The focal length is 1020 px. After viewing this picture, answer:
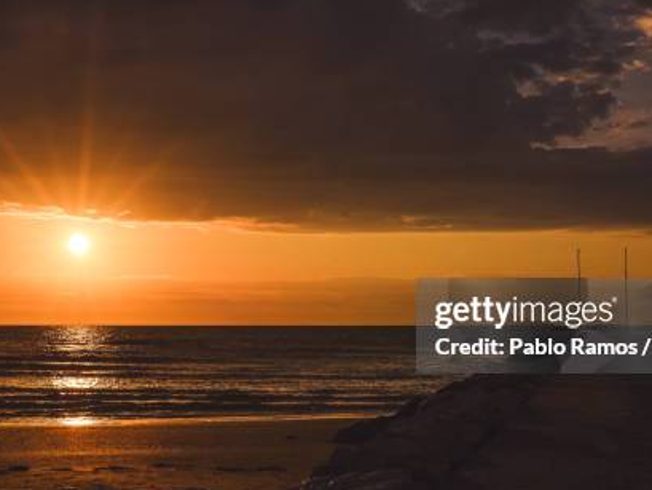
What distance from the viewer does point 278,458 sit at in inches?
781

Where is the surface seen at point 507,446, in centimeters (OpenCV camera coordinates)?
(280, 309, 1569)

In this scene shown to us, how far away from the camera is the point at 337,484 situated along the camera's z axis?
1088 centimetres

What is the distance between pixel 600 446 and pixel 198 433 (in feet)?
40.4

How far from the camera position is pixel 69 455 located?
20.4 m

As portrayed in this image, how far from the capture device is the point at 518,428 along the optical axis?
1815cm

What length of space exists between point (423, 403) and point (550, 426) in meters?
6.30

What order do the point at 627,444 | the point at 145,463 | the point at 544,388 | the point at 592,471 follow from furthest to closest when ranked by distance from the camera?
the point at 544,388, the point at 145,463, the point at 627,444, the point at 592,471

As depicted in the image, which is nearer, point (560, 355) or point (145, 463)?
point (145, 463)

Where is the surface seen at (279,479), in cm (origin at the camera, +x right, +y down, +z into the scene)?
(-77, 392, 1707)

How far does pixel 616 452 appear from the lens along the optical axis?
14498mm

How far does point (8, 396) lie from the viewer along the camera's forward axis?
42.1 metres

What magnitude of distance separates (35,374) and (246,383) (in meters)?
16.6

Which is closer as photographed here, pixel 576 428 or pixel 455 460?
pixel 455 460

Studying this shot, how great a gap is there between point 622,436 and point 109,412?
69.8 feet

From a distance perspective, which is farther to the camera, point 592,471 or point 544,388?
point 544,388

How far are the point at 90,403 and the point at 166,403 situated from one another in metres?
2.83

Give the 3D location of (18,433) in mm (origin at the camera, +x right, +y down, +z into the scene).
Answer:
(-7700, 4708, 25521)

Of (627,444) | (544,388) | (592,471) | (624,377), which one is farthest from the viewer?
(624,377)

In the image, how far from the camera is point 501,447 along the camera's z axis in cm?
1552

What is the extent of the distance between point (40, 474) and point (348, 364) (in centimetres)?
5507

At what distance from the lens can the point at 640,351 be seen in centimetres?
5127

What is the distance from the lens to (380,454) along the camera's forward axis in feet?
45.0
